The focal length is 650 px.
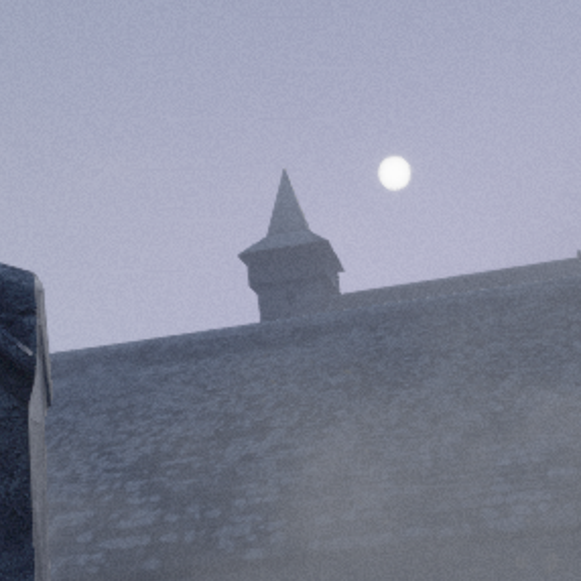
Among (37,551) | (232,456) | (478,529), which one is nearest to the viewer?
(37,551)

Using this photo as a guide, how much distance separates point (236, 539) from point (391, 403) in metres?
4.78

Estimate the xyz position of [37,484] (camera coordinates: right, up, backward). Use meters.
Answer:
(-1.22, -0.98, -3.33)

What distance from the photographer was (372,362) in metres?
16.8

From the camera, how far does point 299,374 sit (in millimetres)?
17244

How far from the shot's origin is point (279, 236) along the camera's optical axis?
110 feet

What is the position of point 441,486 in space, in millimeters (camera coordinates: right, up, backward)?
(2984, -3889, -12141)

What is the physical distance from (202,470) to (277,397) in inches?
113

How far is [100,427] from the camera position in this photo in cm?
1747

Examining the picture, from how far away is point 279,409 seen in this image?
1600cm

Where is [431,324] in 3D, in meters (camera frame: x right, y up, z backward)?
(4.00, -0.99, -17.88)

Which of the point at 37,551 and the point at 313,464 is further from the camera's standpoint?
the point at 313,464

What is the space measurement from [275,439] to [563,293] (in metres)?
9.07

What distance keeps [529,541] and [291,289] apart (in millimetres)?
22104

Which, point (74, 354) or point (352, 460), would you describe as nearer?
point (352, 460)

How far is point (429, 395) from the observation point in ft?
48.6

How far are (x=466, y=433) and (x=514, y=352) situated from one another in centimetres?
323

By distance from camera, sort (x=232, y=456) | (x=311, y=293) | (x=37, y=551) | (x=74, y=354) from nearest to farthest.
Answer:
(x=37, y=551)
(x=232, y=456)
(x=74, y=354)
(x=311, y=293)

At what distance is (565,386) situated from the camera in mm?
13766

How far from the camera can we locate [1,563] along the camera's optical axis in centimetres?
304

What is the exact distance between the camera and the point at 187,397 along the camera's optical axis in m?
17.7

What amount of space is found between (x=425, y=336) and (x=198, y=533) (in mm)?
7975

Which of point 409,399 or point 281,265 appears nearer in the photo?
point 409,399
